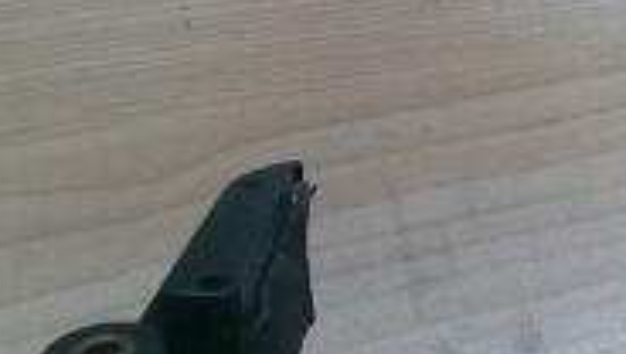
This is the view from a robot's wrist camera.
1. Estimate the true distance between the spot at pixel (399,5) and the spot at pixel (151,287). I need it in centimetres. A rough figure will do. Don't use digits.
nine centimetres
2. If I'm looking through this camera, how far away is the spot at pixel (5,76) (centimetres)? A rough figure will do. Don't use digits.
nineteen centimetres
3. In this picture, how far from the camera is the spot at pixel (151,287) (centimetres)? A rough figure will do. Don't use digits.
sixteen centimetres
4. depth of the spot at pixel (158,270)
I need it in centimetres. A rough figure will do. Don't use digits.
sixteen centimetres
